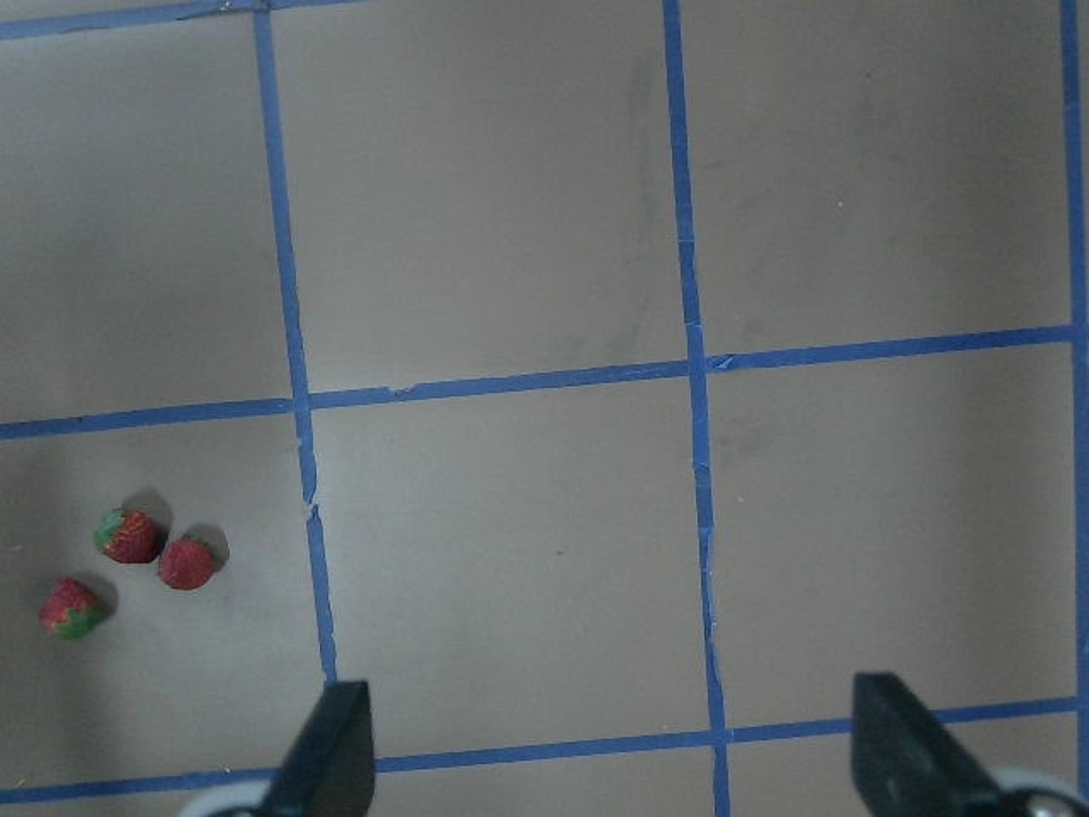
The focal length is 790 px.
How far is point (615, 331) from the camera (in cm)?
48.2
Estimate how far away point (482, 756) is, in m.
0.507
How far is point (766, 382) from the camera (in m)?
0.485
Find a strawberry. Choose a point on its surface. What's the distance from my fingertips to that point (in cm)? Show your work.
Where the fingertips would meet: pixel (606, 695), depth ≈ 16.0 cm
Strawberry: pixel (70, 613), depth ≈ 47.0 cm
Ahead = object depth - fingertip depth = 47.0 - 16.0 = 31.0 cm
Right of the fingertips ≈ -29.6 cm
Down from the fingertips ≈ 6.3 cm
Straight-line distance = √(ahead² + right² + down²) = √(31.0² + (-29.6)² + 6.3²) = 43.3 cm
